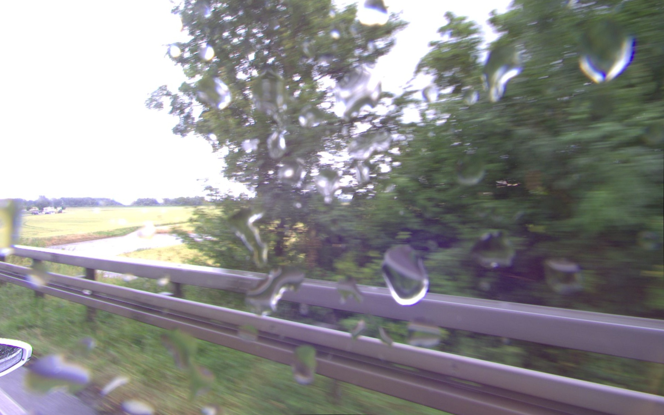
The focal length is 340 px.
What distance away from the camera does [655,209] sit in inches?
130

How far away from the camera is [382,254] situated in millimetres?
4871

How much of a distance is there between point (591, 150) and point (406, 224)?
2269mm

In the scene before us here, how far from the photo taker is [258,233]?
16.5 feet

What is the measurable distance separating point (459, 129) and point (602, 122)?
73.6 inches

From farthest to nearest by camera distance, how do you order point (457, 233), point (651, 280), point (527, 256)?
point (457, 233) > point (527, 256) > point (651, 280)

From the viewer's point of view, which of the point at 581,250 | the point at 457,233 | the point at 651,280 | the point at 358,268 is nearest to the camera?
the point at 651,280

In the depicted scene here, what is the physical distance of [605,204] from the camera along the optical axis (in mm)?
3041

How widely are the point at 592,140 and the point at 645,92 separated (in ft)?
2.15

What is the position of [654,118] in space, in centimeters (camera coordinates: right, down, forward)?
(303, -86, 320)

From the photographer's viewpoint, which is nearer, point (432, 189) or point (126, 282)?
point (432, 189)

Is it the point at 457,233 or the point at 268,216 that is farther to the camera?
the point at 268,216

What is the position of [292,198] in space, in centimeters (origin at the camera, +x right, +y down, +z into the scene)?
(-67, -25, 558)

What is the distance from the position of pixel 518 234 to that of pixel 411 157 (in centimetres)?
228

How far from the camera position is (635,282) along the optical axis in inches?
135

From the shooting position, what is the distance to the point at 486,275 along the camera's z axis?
230 inches

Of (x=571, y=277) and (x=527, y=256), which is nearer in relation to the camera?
(x=571, y=277)

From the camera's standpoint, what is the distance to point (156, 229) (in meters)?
74.5

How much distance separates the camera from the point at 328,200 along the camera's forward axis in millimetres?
4619

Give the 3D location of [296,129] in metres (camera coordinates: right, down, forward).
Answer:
(-0.54, -1.21, 5.05)

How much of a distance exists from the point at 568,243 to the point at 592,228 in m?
0.48

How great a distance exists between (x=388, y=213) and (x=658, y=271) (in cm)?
277

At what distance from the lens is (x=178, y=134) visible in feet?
33.0
